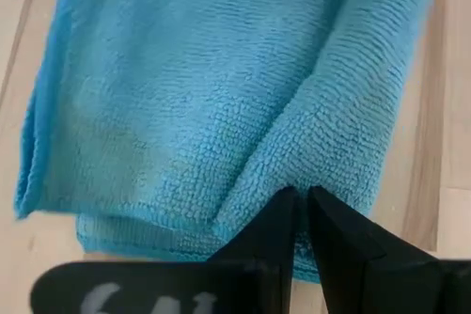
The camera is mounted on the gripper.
Fingertips to the blue towel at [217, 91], what's the distance? No need to be exact. -> 2 in
